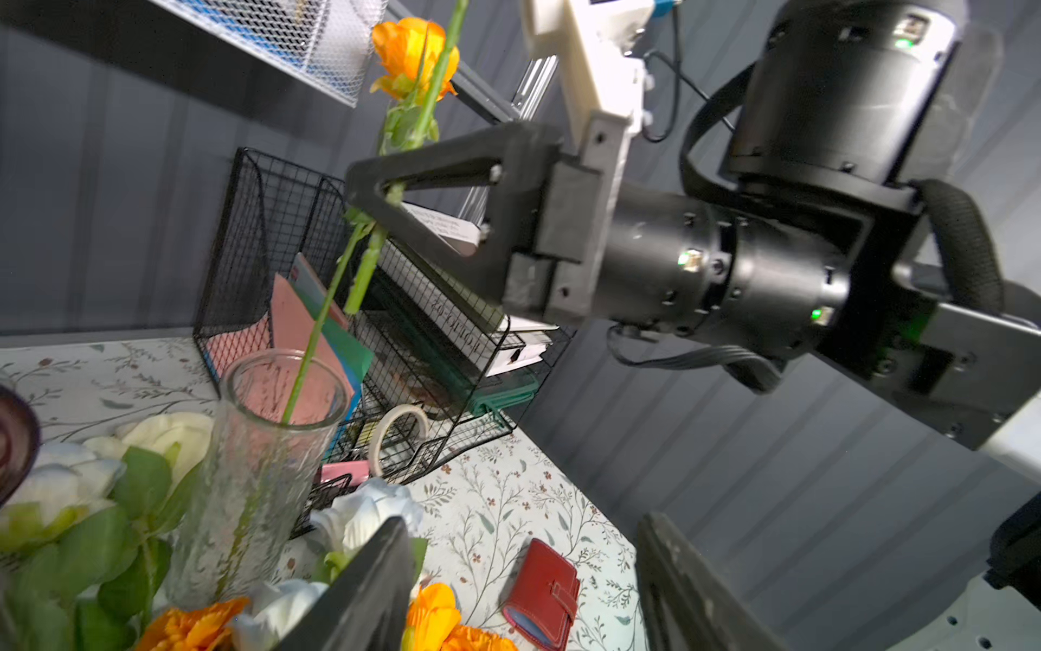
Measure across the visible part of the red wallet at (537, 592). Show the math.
Actual size ≈ 7.8 cm
Opposite edges: (515, 583), (576, 610)
Apparent size = sqrt((576 - 515)^2 + (610 - 583)^2) = 67 px
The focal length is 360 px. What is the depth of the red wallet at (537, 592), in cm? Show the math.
Distance from the camera = focal length * actual size / apparent size = 360 * 7.8 / 67 = 41.9 cm
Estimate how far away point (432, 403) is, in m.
0.506
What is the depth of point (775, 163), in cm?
12.9
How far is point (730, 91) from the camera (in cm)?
14.3
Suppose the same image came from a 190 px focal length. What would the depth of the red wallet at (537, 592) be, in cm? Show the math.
Distance from the camera = focal length * actual size / apparent size = 190 * 7.8 / 67 = 22.1 cm
